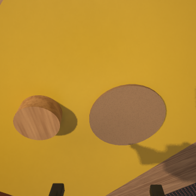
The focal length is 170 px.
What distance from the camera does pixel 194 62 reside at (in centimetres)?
19.0

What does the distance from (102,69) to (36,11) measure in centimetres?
8.3

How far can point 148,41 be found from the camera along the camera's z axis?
17.5 cm

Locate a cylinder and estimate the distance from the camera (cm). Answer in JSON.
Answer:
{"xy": [38, 117], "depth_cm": 19.5}

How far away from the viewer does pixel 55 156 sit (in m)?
0.268

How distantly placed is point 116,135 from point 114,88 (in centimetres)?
7.7

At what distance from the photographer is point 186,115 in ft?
0.764

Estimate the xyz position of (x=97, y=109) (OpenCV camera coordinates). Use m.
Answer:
(-0.001, 0.014, 0.216)

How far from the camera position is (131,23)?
0.165m

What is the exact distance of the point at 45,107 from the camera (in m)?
0.191

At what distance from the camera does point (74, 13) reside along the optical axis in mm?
159

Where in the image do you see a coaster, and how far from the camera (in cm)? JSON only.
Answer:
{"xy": [127, 115], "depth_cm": 22.3}

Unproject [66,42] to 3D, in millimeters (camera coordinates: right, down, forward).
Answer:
(-31, -55, 173)

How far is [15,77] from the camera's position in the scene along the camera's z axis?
192 millimetres
